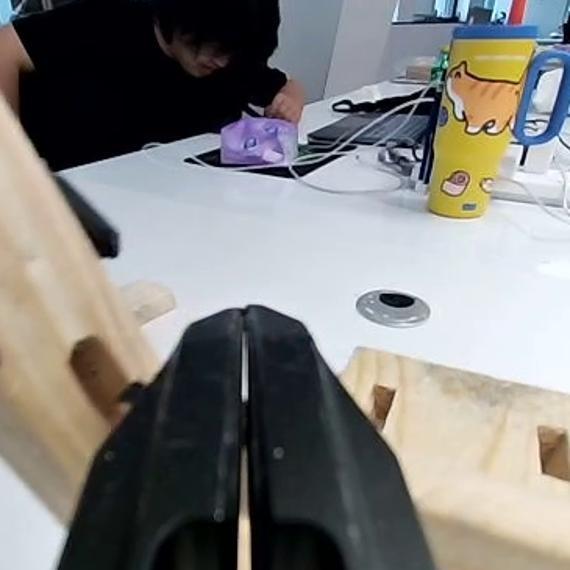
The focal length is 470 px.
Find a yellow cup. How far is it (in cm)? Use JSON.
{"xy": [492, 63], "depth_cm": 49.6}
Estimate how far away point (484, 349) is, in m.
0.329
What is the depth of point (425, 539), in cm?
5.6
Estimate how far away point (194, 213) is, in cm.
58.6
